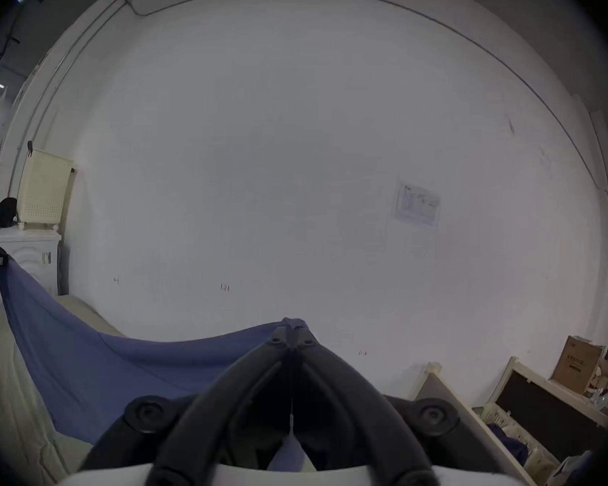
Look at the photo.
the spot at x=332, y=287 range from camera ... 75 centimetres
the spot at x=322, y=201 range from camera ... 75 centimetres
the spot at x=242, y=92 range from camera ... 75 centimetres
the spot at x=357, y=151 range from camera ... 75 centimetres
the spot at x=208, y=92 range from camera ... 76 centimetres
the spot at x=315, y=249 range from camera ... 75 centimetres
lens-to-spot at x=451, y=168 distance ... 74 centimetres
